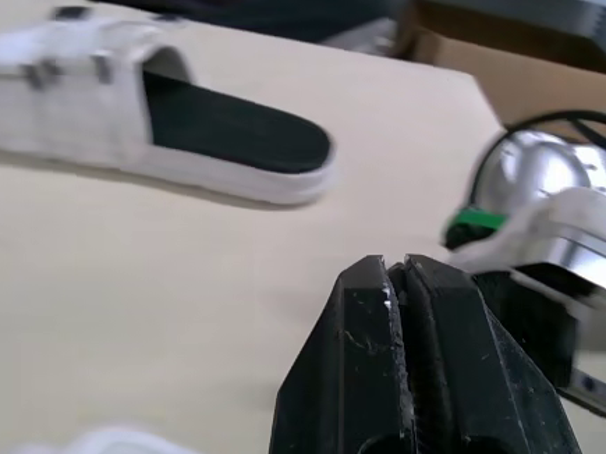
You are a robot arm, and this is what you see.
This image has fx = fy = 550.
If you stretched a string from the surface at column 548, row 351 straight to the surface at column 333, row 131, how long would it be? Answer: The distance is about 281 millimeters.
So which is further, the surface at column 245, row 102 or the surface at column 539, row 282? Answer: The surface at column 245, row 102 lies farther out.
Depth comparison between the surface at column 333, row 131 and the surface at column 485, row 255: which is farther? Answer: The surface at column 333, row 131, it's more distant.
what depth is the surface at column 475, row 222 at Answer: Depth: 249 millimeters.
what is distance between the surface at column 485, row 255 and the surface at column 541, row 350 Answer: Somewhere around 44 millimeters.
